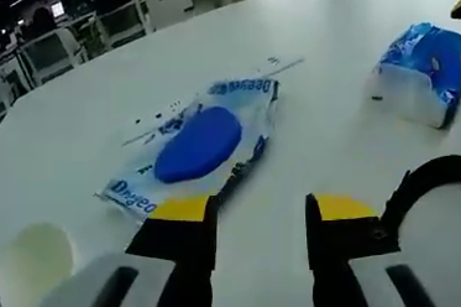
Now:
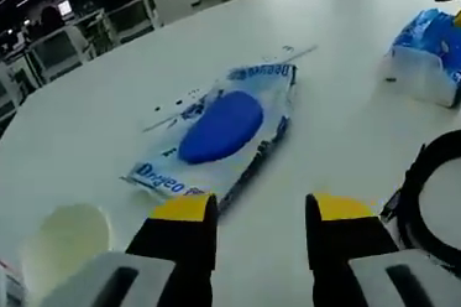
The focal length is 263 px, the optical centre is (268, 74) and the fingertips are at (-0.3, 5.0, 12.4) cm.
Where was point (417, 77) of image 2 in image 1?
[405, 96]
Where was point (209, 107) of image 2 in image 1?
[188, 122]
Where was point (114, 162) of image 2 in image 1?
[91, 176]
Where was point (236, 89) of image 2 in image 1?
[216, 104]
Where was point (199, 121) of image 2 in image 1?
[177, 137]
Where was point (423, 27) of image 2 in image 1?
[413, 43]
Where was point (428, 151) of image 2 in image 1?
[412, 178]
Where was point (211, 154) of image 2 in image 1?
[187, 172]
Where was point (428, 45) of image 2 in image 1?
[417, 62]
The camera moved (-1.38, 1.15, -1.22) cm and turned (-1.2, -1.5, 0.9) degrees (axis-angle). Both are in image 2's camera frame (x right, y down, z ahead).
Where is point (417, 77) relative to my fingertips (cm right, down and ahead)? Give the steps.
In image 1: (405, 96)
Lens distortion: too large to triangulate
Depth ~ 24.7 cm
Right of the camera ~ 15.8 cm
Down from the camera ~ 0.3 cm
From the fingertips = (right, down, depth) - fingertips = (15.8, 0.3, 24.7) - (-0.3, 5.0, 12.4) = (16.1, -4.7, 12.3) cm
Between the fingers? no
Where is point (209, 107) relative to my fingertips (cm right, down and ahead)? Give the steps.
In image 1: (188, 122)
Lens distortion: too large to triangulate
Depth ~ 31.1 cm
Right of the camera = (x - centre x) * depth / focal length = (209 - 268) * 31.1 / 263 = -7.0 cm
Down from the camera = (y - centre y) * depth / focal length = (107 - 74) * 31.1 / 263 = 3.9 cm
From the fingertips = (right, down, depth) - fingertips = (-7.0, 3.9, 31.1) - (-0.3, 5.0, 12.4) = (-6.7, -1.1, 18.7) cm
Between the fingers? no
